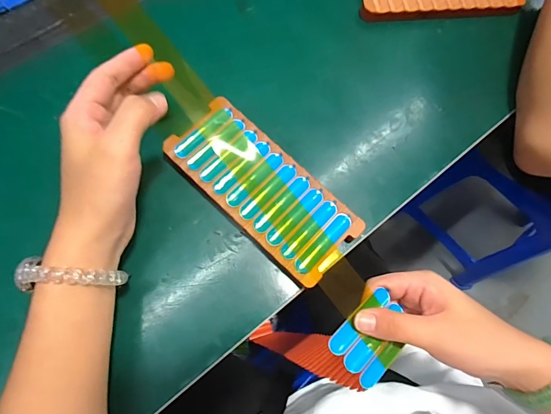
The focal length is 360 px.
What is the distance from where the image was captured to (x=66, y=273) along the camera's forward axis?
0.219 metres

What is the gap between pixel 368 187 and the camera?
1.082 ft

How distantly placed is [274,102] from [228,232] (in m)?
0.134

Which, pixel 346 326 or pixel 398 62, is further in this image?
pixel 398 62

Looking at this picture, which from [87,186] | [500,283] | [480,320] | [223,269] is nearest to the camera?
[87,186]

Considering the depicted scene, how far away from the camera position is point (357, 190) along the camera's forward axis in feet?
1.079

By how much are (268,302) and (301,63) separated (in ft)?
0.774

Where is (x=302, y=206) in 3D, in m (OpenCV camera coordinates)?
(0.023, 0.000, 0.306)

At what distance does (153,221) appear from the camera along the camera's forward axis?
0.307 metres

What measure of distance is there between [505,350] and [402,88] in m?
0.250

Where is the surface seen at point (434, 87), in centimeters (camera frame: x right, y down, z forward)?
(16.1, -12.1, 36.6)

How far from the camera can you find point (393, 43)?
379 millimetres

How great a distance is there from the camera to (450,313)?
0.256m

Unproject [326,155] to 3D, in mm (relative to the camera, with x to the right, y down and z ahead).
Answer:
(48, -49, 339)

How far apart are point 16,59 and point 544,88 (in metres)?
0.499

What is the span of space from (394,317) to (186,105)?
0.243 metres

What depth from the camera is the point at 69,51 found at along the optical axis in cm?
36.1

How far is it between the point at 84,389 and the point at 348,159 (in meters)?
0.271

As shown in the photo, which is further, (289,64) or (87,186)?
(289,64)

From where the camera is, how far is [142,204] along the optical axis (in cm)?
30.9

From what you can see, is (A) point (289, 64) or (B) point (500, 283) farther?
(B) point (500, 283)

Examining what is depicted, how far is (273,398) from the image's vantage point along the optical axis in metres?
0.457

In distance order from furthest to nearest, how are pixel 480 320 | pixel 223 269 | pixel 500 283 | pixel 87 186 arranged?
pixel 500 283 > pixel 223 269 > pixel 480 320 > pixel 87 186
